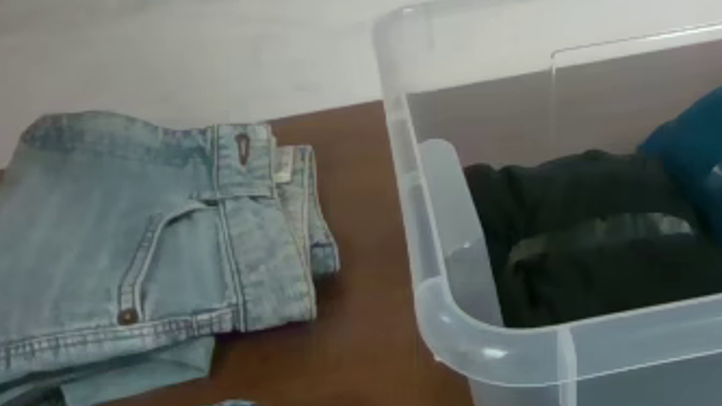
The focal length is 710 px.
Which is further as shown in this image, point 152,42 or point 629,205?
point 152,42

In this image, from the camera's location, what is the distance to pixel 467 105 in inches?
15.66

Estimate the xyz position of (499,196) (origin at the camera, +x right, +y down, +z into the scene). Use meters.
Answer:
(0.073, -0.004, 0.365)

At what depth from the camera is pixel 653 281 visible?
284mm

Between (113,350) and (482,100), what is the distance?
9.09 inches

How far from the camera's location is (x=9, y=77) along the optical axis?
2.016 feet

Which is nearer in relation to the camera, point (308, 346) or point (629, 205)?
point (629, 205)

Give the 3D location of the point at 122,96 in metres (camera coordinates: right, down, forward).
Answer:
(-0.206, -0.093, 0.628)

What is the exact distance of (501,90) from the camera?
395 mm

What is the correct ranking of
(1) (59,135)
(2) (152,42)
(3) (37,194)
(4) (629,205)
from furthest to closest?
(2) (152,42), (1) (59,135), (3) (37,194), (4) (629,205)

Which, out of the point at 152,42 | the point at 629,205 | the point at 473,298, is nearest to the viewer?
the point at 473,298

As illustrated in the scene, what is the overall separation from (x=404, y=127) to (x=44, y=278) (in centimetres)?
21.9

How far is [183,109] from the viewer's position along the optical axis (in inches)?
25.10

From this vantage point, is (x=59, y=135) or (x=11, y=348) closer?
(x=11, y=348)

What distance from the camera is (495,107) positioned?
400 mm

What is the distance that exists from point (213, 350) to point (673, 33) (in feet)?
1.013

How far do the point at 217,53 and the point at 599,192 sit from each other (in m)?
0.384

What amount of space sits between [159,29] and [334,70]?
0.494 ft

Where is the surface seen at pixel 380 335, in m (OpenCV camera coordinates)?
(0.011, 0.069, 0.372)

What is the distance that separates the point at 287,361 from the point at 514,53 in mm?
206

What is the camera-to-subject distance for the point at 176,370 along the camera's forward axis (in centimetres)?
36.1

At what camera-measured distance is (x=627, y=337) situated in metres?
0.172

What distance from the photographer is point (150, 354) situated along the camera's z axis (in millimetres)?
359
